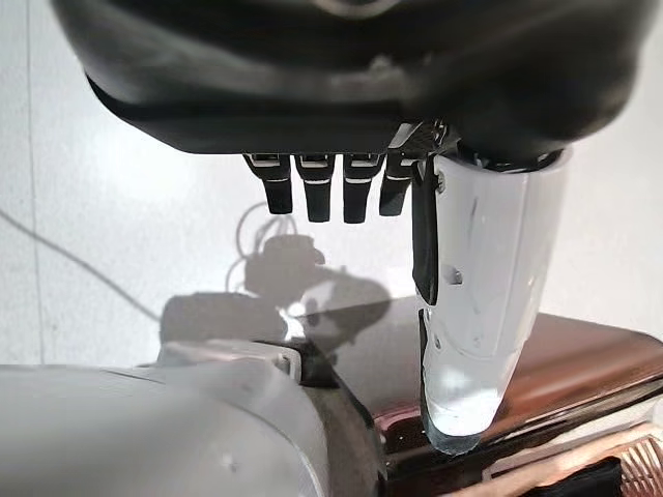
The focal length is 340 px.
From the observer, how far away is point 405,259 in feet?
2.084

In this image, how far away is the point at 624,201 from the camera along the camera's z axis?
30.81 inches

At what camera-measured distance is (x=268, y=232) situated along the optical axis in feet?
1.919

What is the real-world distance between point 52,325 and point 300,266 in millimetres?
371

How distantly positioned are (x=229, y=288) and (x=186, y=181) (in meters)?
0.194

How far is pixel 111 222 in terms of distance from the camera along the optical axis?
52.9cm

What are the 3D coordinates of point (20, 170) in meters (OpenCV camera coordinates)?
(-0.489, -0.113, 0.510)

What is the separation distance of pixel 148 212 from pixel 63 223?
0.118 m

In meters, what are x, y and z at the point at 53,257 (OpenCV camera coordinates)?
(-0.429, 0.019, 0.502)

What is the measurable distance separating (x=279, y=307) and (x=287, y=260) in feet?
0.263

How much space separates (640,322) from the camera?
741mm

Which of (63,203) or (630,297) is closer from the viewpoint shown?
(63,203)

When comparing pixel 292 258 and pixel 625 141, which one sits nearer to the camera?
pixel 292 258

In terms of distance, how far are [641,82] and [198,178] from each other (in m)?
1.101

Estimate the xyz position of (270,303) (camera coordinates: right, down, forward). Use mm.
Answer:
(-117, 100, 564)

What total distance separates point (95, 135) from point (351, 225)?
446 mm

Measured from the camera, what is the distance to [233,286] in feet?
1.820

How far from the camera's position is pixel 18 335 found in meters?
0.475

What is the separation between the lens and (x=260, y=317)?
55.6 cm

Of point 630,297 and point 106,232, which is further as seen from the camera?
point 630,297

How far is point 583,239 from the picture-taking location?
0.739 metres
